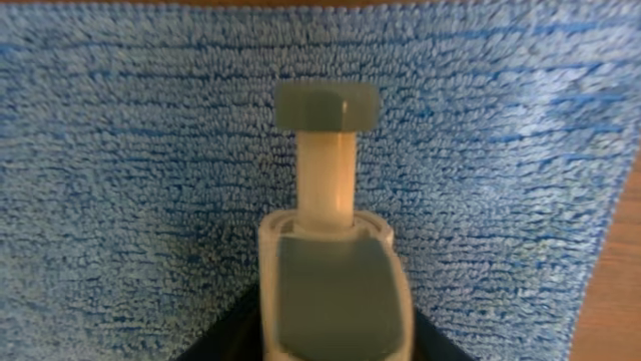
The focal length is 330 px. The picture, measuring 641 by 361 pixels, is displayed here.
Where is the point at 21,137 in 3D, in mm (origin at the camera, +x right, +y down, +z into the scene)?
(-81, -12, 89)

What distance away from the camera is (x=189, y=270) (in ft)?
0.310

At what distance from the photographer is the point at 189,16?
7.9cm

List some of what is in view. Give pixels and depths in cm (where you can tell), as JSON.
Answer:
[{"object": "cloth", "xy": [130, 150], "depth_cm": 8.7}, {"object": "pipette", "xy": [331, 271]}]

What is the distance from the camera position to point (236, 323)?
0.068 m

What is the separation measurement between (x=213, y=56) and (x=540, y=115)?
0.262ft

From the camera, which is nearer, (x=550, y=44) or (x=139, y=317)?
(x=550, y=44)

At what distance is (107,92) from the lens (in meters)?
0.085

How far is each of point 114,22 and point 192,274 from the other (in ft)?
0.229

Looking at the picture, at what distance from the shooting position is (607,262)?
0.283 feet

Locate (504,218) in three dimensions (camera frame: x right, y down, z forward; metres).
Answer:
(0.048, 0.009, 0.082)

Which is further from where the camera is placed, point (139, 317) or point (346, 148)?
point (139, 317)

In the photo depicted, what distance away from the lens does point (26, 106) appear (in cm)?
8.7

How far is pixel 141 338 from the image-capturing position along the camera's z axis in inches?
3.99

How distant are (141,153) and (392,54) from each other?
70 millimetres

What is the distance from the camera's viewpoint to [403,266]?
0.291ft

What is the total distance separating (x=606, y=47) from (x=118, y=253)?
0.439 ft

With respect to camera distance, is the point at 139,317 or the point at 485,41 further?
the point at 139,317
